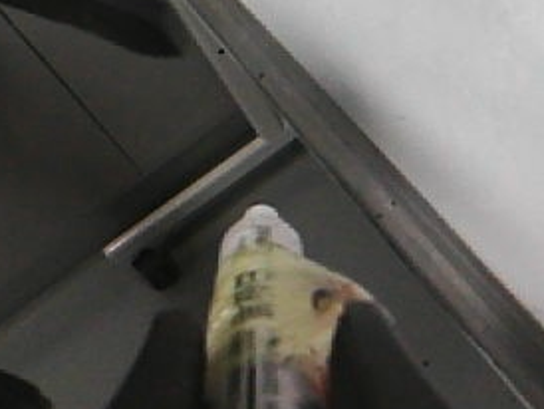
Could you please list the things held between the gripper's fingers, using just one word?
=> Bottle
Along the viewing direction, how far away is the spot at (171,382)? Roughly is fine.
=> 9cm.
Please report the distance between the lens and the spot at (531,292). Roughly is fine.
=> 28cm.
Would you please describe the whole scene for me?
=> A bottle with a white top and a yellowish label is held between two dark, blurry gripper fingers. Behind it is a dark grey surface with a metallic edge or bar, and a long grey strip runs diagonally across the view. The upper right corner is a plain whitish area.
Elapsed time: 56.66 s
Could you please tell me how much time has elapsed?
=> The elapsed time is 56.66 seconds.
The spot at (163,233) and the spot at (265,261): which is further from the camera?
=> The spot at (163,233).
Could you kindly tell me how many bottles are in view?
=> There is one bottle in view.
